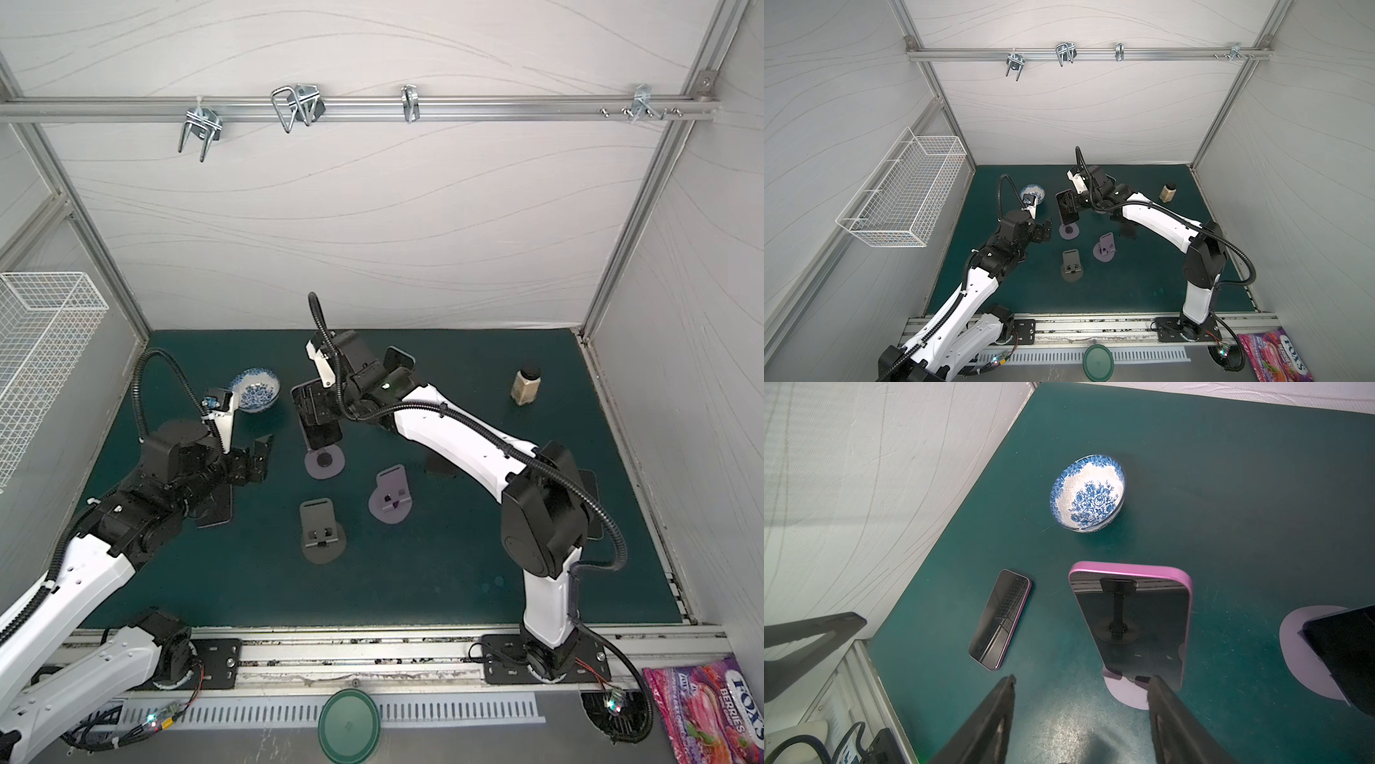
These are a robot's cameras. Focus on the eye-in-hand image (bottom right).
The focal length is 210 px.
(1) distance from camera to the phone located at [1130, 621]? No need to be exact.
Solution: 14cm or so.
(2) Checking: how far is the spot at pixel [1250, 455] from my camera right now? No need to be exact.
Solution: That's 30cm.
(3) From the camera, how far is the spot at pixel [968, 577]? No need to be exact.
Solution: The spot at pixel [968, 577] sits about 43cm away.
(4) Answer this for the image: the spot at pixel [1272, 478] closer to the camera than the spot at pixel [913, 746]? Answer yes or no.
Solution: Yes
(5) Compute the norm of the vector from the spot at pixel [913, 746] to the phone located at [1130, 621]. No need to be exact.
Solution: About 45cm, straight-line.
(6) Who is nearer to the camera, the spot at pixel [1263, 689] or the spot at pixel [1309, 629]?
Solution: The spot at pixel [1309, 629] is nearer the lens.
